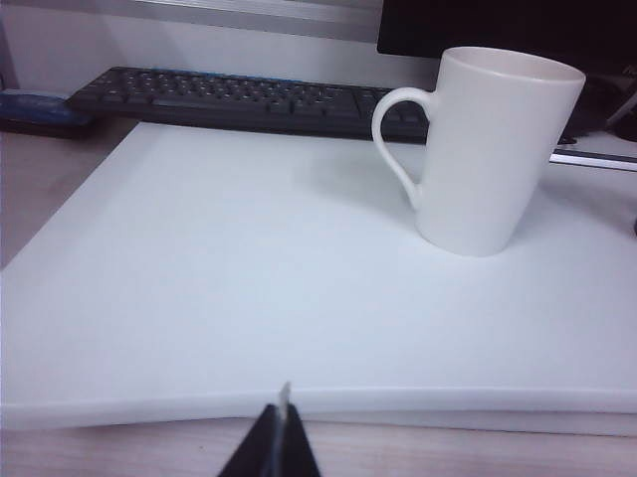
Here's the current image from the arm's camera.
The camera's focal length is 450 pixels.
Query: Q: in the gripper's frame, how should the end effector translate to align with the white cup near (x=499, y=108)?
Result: right by 9.9 cm, up by 2.3 cm
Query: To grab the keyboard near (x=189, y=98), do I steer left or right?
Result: left
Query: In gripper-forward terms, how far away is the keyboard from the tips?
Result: about 40.9 cm
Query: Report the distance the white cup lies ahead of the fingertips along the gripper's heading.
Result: about 18.2 cm
